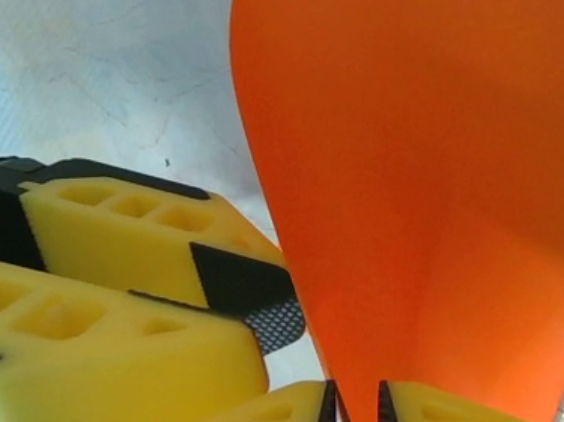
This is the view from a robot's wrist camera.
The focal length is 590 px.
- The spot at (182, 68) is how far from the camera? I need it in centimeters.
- 19.6 cm
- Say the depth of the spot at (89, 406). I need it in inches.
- 3.4 in
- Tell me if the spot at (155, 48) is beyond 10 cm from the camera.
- yep
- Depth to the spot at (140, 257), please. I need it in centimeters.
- 12.3 cm
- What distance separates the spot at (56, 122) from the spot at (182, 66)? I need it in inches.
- 6.3 in
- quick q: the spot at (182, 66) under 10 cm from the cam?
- nope
